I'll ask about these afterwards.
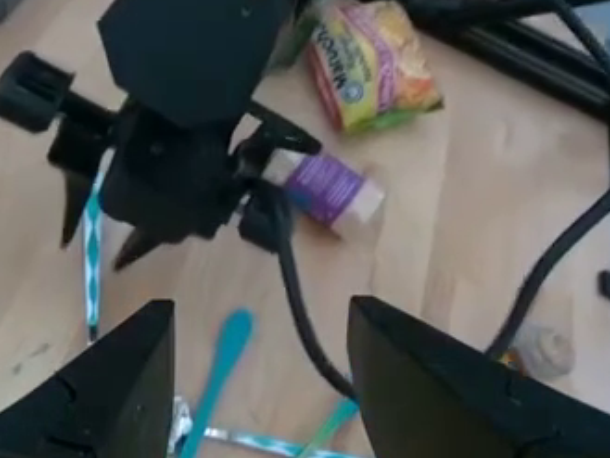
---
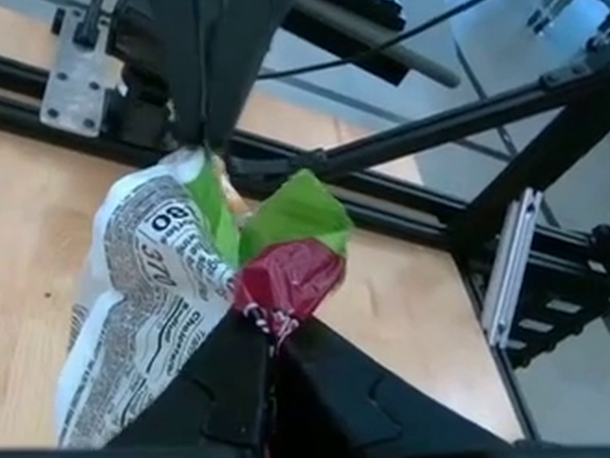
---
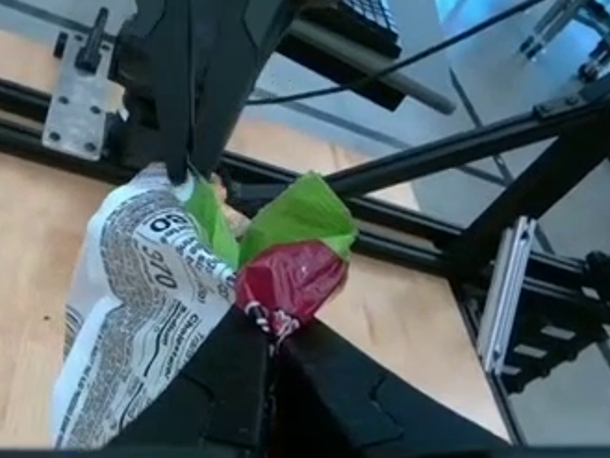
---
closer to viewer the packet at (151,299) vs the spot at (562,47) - The packet at (151,299).
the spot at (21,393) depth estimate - 13.7 inches.
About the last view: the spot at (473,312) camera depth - 25.6 inches.
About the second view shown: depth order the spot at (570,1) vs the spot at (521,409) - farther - The spot at (570,1).
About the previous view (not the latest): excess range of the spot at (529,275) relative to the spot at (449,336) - 5.1 inches.
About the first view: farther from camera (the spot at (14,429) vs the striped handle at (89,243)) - The striped handle at (89,243).
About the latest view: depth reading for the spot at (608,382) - 91.7 inches.
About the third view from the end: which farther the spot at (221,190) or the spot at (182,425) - The spot at (182,425).
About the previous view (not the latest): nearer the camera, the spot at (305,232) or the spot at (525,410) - The spot at (305,232).
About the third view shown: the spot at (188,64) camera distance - 5.8 inches.
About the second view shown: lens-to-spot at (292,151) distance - 24.1 inches.
